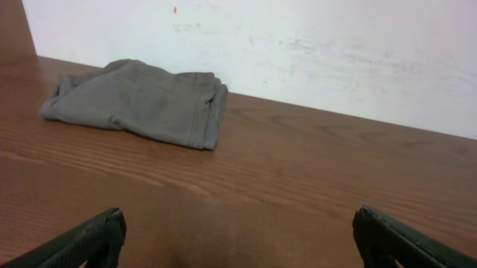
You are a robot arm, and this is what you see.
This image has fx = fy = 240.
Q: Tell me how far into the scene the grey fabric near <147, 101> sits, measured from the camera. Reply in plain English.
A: Around 0.432 m.
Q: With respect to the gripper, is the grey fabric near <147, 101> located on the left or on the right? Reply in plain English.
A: Hmm, left.
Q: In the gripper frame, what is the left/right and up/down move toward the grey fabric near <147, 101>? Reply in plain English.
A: Move 0.166 m left and 0.065 m down.
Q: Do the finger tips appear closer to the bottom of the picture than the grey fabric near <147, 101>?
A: Yes.
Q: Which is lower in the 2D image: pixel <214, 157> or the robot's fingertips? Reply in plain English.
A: The robot's fingertips are lower in the 2D image.
